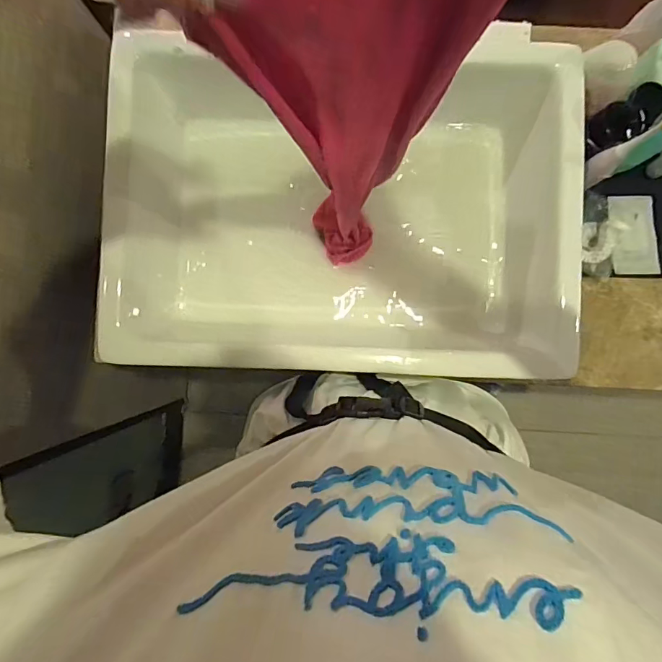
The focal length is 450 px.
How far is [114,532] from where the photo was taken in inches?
9.76

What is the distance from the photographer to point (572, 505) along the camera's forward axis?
11.22 inches

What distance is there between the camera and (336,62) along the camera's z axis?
25.1cm

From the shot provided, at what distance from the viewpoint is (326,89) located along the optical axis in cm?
27.5

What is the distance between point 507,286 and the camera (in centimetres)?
56.6

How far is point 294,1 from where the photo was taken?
20.3cm

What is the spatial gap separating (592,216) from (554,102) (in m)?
0.20

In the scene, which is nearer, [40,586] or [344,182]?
[40,586]

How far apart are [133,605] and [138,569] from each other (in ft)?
0.07

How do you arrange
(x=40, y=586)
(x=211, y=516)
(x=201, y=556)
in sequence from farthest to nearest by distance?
(x=211, y=516) > (x=201, y=556) > (x=40, y=586)

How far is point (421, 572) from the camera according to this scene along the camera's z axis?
0.633ft

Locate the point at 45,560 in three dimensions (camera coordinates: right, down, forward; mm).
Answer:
(-139, 113, 225)

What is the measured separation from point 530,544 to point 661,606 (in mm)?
64

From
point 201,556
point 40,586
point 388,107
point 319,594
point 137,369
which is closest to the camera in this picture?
point 319,594

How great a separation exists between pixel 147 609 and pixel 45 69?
70.9 centimetres

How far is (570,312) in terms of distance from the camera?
0.48m

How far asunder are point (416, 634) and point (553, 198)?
460 millimetres

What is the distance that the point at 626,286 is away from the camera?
60.8 centimetres

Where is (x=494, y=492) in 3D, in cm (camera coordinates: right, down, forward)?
(9.2, 9.1, 25.5)

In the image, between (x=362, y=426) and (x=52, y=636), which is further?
(x=362, y=426)

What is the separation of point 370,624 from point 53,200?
730mm

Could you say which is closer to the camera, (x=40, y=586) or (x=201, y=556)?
(x=40, y=586)

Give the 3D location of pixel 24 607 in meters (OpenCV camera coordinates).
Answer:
(-0.134, 0.121, 0.201)
